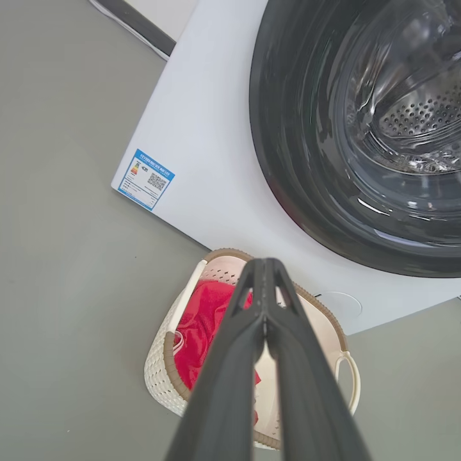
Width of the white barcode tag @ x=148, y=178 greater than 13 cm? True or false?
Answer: false
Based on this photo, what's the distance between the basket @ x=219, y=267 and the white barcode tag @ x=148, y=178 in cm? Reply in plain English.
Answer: Approximately 19.6 cm.
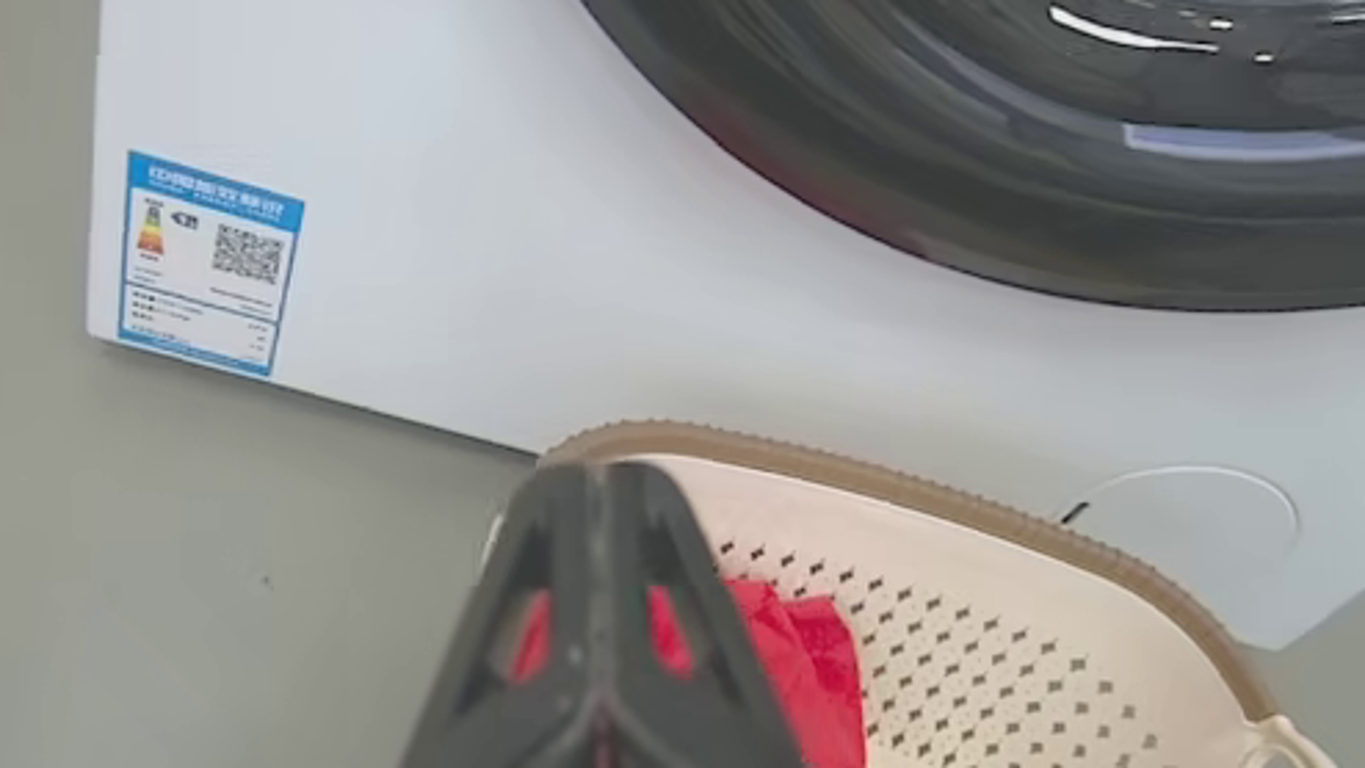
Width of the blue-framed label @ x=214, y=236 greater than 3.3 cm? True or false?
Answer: true
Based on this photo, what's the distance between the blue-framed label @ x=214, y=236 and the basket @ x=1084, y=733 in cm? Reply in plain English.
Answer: Approximately 40.6 cm.
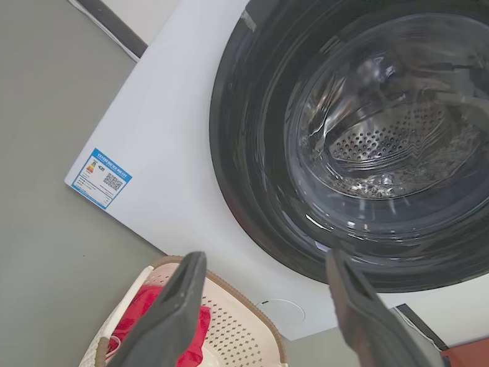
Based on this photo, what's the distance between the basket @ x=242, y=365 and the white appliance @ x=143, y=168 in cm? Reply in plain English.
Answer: Approximately 39.7 cm.
